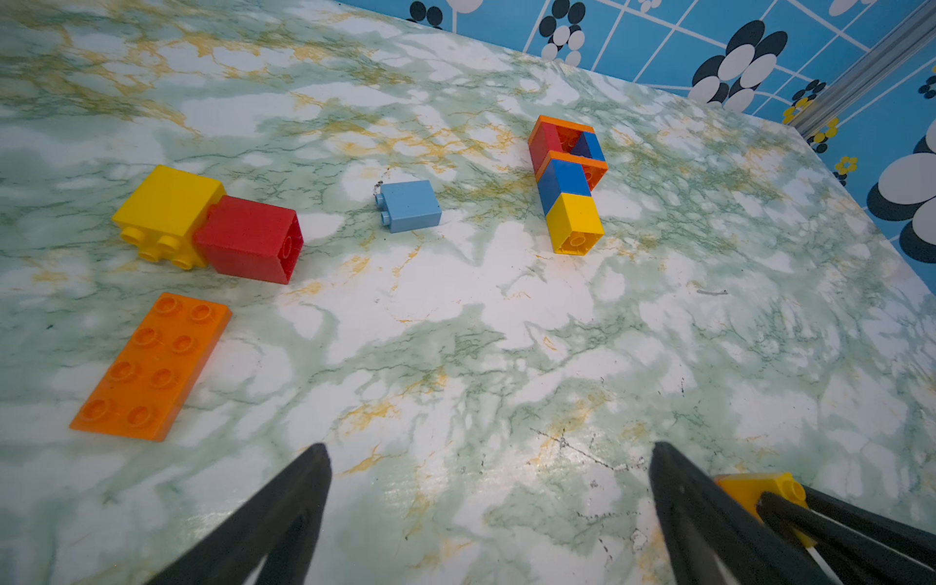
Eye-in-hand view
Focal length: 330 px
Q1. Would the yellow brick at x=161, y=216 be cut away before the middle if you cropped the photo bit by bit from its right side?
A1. No

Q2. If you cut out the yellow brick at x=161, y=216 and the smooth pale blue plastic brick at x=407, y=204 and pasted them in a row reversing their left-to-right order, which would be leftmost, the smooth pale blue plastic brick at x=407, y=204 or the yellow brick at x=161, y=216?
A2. The smooth pale blue plastic brick

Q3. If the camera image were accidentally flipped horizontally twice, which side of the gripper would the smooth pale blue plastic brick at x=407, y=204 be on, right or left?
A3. Left

